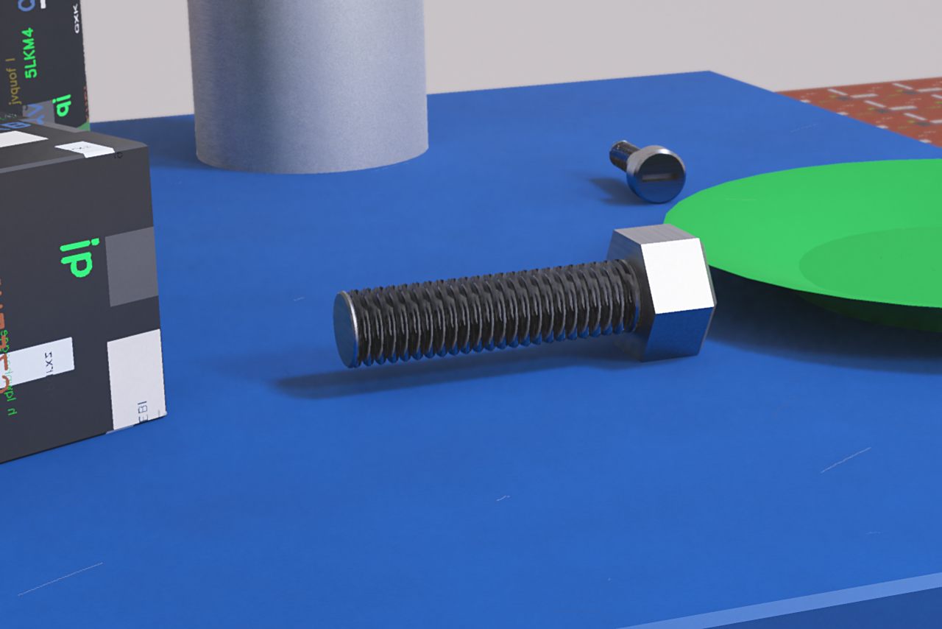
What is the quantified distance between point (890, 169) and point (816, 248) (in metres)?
0.066

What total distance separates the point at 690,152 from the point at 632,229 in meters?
0.255

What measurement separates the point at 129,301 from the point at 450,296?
0.080 metres

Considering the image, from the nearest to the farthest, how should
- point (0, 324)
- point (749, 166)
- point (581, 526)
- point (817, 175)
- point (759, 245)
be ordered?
point (581, 526) < point (0, 324) < point (759, 245) < point (817, 175) < point (749, 166)

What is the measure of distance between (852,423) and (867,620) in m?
0.096

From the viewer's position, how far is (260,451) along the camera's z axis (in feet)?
1.555

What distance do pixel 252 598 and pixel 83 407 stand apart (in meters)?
0.105

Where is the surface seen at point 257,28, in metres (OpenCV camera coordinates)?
(-0.078, -0.104, 0.755)

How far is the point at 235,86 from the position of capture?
0.765 metres

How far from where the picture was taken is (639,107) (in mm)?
881

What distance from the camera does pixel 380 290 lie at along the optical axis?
0.512m

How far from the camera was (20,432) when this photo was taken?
1.546 ft

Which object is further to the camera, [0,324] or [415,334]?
[415,334]

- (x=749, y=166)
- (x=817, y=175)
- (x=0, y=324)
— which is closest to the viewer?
(x=0, y=324)

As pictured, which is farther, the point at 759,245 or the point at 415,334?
the point at 759,245

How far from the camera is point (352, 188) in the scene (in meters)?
0.740

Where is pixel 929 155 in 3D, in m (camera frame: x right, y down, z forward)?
(0.171, -0.059, 0.770)

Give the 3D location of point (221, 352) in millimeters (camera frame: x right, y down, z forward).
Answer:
(-66, 10, 550)

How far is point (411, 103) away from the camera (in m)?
0.784

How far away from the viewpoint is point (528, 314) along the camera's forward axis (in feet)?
1.701

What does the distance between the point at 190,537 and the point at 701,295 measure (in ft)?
0.527

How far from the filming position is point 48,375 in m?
0.474
